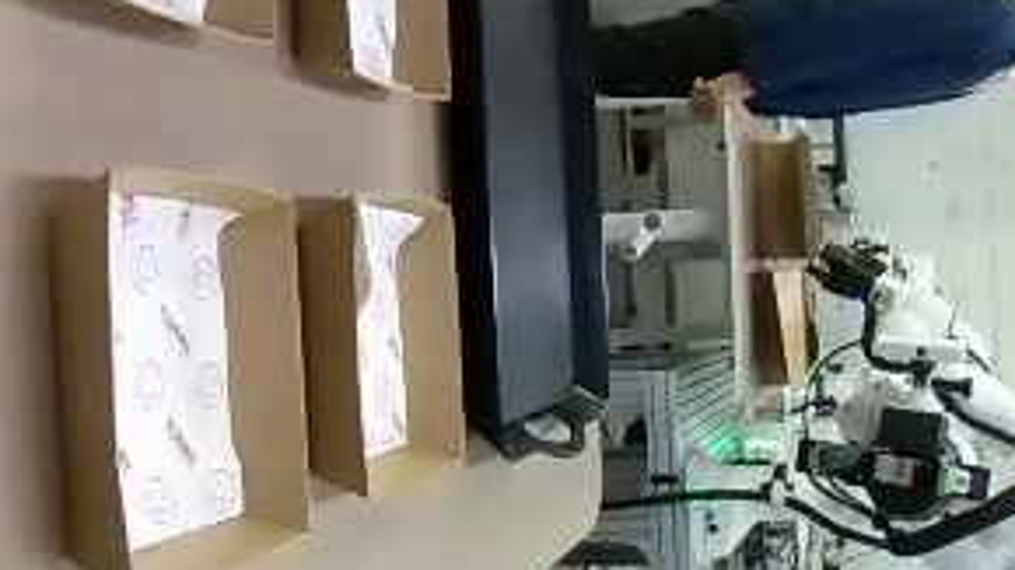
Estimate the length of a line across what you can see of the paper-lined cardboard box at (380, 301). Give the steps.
Real span ≈ 15.8 cm
Edges: (375, 194), (389, 494)
Apparent span = √((389 - 375)² + (494 - 194)²) = 300 px
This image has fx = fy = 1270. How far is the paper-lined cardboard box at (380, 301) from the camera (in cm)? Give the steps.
Distance = focal length × real span / apparent span = 1270 × 15.8 / 300 = 66.9 cm
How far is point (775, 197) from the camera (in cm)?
268.0
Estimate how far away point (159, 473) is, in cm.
47.4
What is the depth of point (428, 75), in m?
0.720
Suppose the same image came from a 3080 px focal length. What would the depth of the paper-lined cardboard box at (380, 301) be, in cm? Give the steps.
Distance = focal length × real span / apparent span = 3080 × 15.8 / 300 = 162.2 cm
